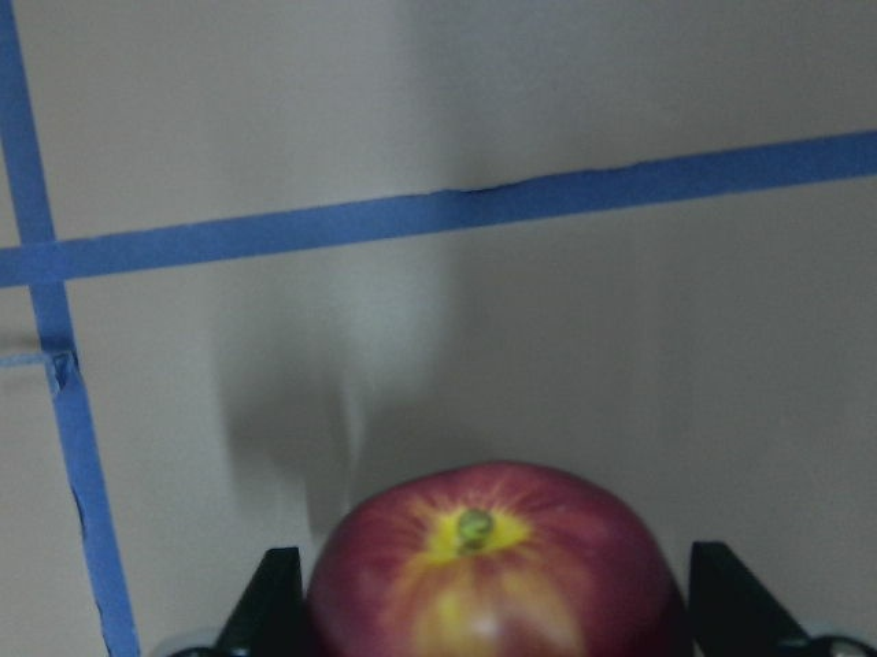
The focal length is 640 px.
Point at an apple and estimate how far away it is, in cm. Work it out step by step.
Pixel: (498, 557)
Edges: (318, 559), (663, 559)
Span in the image = 663 − 318 = 345 px
Physical span ≈ 8.3 cm
Depth = focal length × physical span ÷ span in the image = 640 × 8.3 ÷ 345 = 15.4 cm
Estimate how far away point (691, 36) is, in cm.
13.9
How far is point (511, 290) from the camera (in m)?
0.151
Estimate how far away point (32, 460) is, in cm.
17.0
